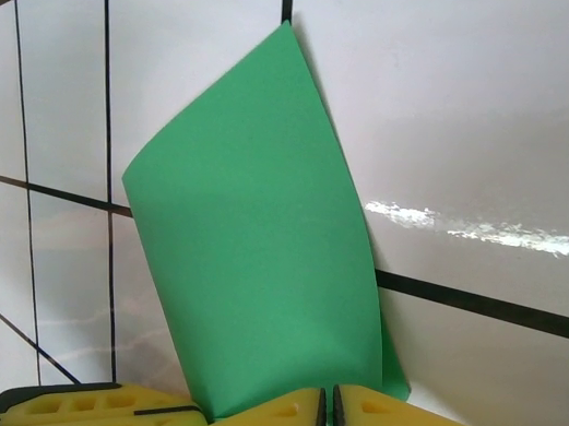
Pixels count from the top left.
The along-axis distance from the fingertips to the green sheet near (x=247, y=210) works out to 5.1cm.
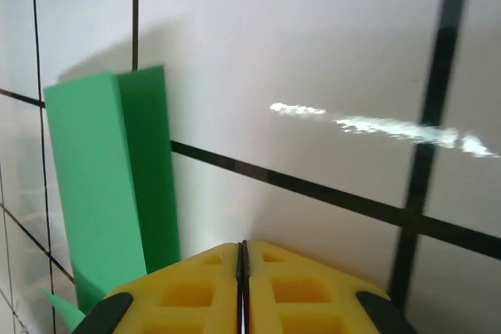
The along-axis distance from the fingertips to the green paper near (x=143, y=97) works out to 4.2cm.
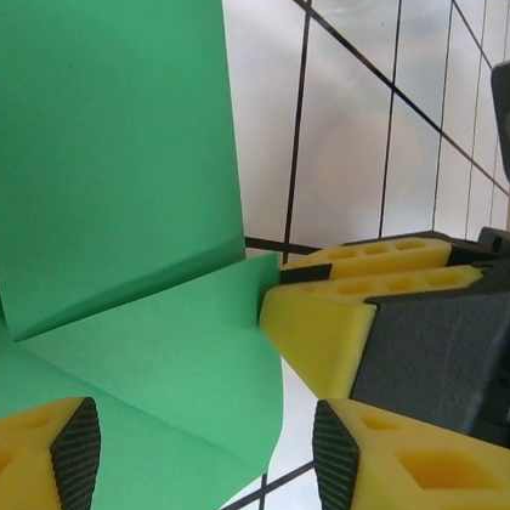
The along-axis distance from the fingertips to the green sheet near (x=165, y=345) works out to 4.2cm.
